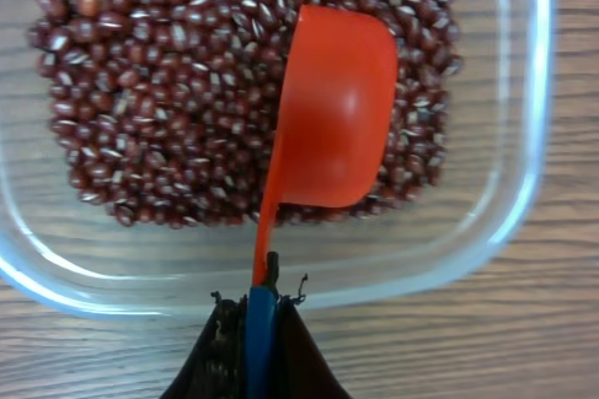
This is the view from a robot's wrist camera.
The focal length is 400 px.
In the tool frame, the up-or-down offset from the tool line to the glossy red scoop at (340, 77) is 2.0 in up.
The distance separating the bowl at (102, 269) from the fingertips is 4.4 in.
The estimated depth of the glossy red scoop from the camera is 4.4 in.
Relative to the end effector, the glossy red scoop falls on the right.
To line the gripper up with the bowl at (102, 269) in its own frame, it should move 2.9 in left and 1.6 in down.
